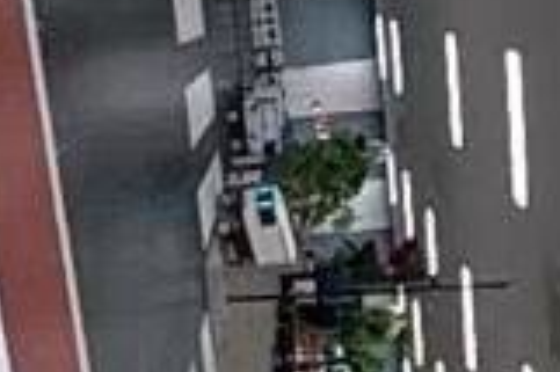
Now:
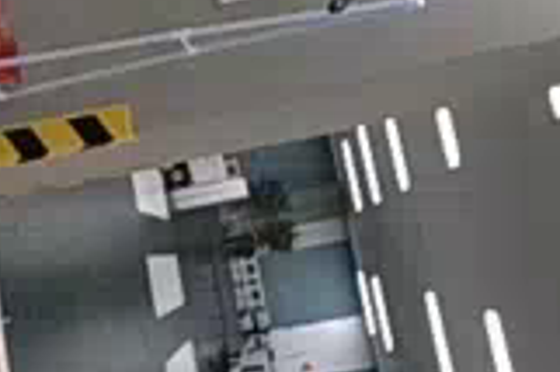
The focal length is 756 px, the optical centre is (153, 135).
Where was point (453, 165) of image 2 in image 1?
out of view
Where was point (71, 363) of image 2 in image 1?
[99, 74]
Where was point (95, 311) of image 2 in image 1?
[122, 28]
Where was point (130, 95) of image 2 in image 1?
out of view
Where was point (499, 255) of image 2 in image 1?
out of view
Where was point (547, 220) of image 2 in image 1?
out of view
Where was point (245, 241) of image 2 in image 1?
out of view
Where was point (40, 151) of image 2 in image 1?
out of view
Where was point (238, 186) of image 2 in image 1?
out of view
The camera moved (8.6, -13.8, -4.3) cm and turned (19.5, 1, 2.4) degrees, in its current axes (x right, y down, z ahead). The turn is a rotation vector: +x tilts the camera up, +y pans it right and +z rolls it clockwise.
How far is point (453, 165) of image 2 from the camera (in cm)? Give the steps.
Match in image 1: out of view, so can't triangulate
Depth by eye ≈ 624.5 cm
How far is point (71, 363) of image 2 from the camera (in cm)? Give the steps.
Match in image 1: (99, 74)
Lens distortion: small
With the camera's turn undone = (99, 74) rotated by (-19.5, -1, -2.4) degrees = (87, 339)
Parallax in y = 339 − 363 = -24 px
Pixels from centre = 339 − 135 = 204 px
Depth = (focal length × move down − pixels from centre × move ahead) / parallax = (756 × (-13.8) − 204 × (-4.3)) / (-24) = (-10432.8 − (-877.2)) / (-24) = -9555.6 / (-24) = 398.2 cm
